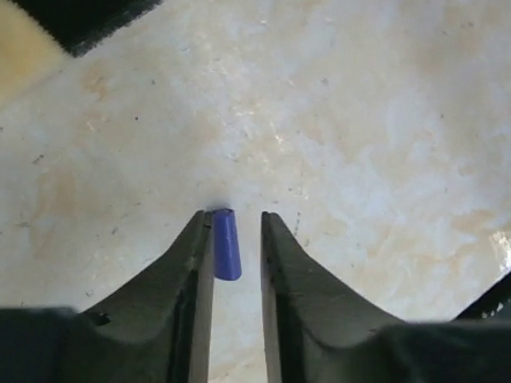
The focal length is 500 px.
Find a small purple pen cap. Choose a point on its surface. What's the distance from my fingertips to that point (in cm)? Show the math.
Where the fingertips would meet: at (236, 225), depth ≈ 14.9 cm
Small purple pen cap: at (223, 217), depth ≈ 22.3 cm
Ahead = object depth - fingertip depth = 22.3 - 14.9 = 7.4 cm
Right of the fingertips ≈ -0.6 cm
Down from the fingertips ≈ 0.6 cm
Total distance = √(ahead² + right² + down²) = √(7.4² + (-0.6)² + 0.6²) = 7.4 cm
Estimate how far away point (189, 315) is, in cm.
8.2
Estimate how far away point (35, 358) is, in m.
0.032
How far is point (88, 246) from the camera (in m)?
0.210
